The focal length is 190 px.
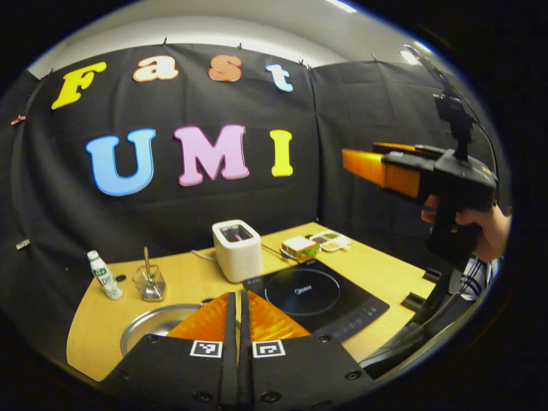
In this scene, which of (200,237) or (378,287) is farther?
(200,237)

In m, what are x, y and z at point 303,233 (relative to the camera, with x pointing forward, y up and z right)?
(0.979, -0.168, 0.164)

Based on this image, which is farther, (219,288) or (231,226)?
(231,226)

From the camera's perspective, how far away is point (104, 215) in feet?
1.83

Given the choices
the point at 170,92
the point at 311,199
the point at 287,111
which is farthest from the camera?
the point at 311,199

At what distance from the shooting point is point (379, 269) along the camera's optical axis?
56.7 centimetres

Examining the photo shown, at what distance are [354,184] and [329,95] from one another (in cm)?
77.0

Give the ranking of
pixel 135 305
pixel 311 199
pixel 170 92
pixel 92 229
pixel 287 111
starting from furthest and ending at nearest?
1. pixel 311 199
2. pixel 287 111
3. pixel 170 92
4. pixel 92 229
5. pixel 135 305

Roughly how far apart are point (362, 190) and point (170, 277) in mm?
1249

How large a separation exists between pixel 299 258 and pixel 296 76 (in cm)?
130.7

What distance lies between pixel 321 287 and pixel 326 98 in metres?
1.38

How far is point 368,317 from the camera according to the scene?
305mm

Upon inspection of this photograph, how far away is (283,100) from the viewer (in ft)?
3.24

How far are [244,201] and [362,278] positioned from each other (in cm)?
72.8

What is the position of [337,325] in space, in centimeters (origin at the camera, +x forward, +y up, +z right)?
(30.3, -28.9, 15.8)

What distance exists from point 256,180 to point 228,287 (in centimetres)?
66.9

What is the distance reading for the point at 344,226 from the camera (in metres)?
1.29

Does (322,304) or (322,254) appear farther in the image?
(322,254)

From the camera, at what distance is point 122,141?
1.802 feet

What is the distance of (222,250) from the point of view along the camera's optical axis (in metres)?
0.54

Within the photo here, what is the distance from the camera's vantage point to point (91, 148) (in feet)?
1.50

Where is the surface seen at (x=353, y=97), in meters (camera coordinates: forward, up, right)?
(1.033, 0.882, 0.633)

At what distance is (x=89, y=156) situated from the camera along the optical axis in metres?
0.46
